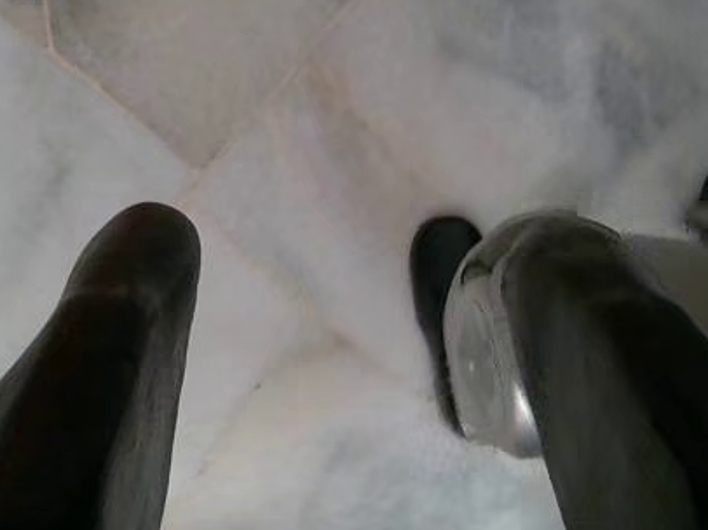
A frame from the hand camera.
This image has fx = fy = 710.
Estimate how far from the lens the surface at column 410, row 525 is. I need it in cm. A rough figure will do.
67 cm
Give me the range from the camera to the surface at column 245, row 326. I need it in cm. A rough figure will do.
64 cm
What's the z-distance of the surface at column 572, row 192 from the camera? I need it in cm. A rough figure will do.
62 cm
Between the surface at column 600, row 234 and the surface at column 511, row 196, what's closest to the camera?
the surface at column 600, row 234
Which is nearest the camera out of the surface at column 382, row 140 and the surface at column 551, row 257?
the surface at column 551, row 257
